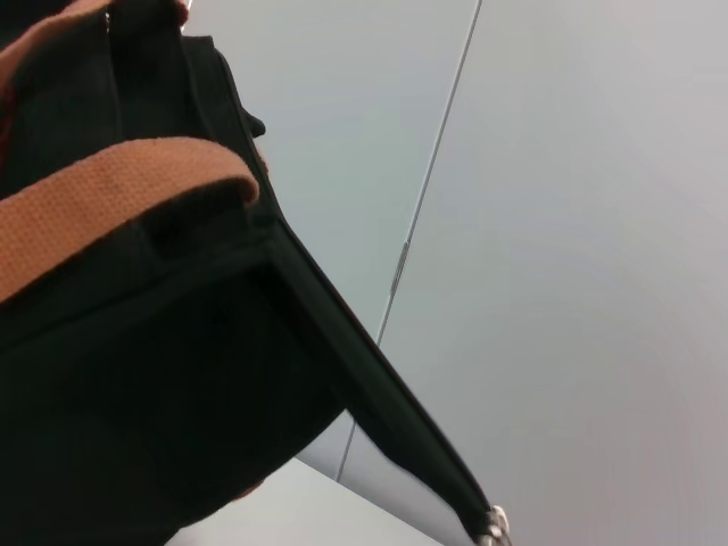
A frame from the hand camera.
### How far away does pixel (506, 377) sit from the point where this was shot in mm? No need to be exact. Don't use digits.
five hundred forty-one millimetres

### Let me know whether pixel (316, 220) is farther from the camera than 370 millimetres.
yes

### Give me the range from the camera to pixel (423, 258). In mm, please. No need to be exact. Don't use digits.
five hundred ninety-three millimetres

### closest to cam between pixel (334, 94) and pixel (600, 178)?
pixel (600, 178)

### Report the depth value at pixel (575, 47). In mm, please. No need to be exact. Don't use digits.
five hundred fifty-six millimetres

